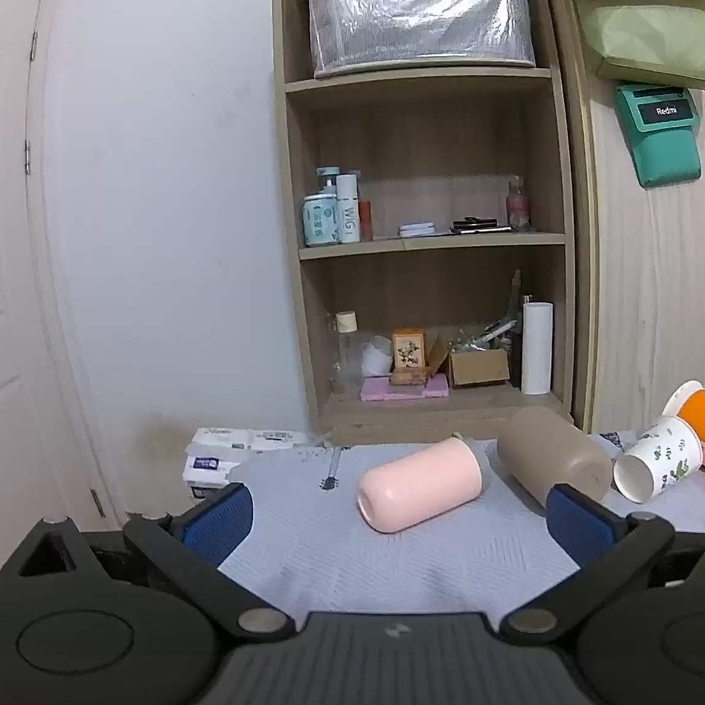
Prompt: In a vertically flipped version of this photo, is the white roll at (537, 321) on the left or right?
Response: Right

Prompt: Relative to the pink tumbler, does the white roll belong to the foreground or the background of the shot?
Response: The background

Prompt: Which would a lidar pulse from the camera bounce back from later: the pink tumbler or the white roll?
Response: The white roll

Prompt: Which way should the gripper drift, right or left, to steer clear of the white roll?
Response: Left

